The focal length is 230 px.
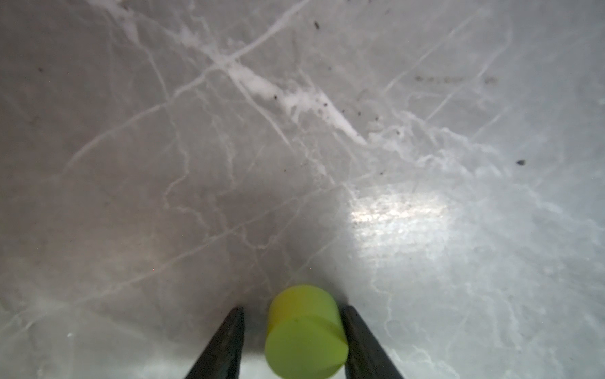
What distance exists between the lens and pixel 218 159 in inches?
3.14

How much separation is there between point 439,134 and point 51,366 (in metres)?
0.186

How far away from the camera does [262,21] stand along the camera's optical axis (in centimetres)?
7.0

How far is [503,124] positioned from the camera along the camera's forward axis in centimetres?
8.2

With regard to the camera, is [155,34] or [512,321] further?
[512,321]

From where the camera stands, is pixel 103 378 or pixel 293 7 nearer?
pixel 293 7

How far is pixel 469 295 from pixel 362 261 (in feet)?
0.160

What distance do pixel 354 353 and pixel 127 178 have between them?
98 mm

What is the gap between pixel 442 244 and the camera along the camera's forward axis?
0.302 ft

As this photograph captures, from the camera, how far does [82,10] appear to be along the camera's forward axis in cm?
6.7

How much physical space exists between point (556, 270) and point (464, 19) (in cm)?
9.9

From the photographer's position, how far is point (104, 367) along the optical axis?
0.100 meters

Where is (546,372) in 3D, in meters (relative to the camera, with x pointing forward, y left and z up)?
(0.111, -0.113, -0.079)

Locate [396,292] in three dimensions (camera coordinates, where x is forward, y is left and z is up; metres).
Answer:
(0.097, -0.039, -0.040)

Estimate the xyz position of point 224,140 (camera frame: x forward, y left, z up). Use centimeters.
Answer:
(7.8, 2.7, 1.6)

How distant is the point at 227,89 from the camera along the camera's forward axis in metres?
0.074

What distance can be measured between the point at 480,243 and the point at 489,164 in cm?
2.9

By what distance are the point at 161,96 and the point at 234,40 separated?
0.030 metres

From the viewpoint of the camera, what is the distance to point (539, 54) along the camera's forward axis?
7.7cm

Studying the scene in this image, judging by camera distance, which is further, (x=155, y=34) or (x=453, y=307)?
(x=453, y=307)

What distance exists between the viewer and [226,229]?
0.086 metres
